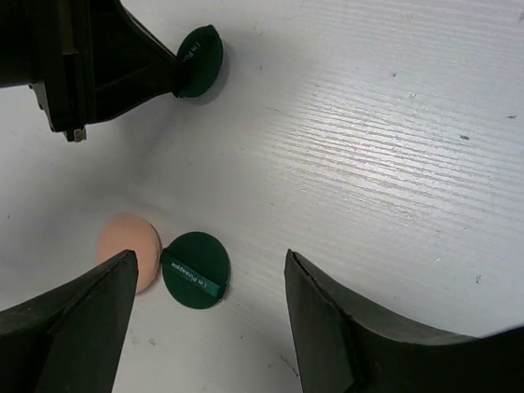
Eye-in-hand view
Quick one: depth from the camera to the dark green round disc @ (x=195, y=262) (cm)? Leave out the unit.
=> 24.9
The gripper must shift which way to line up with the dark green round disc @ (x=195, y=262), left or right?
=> left
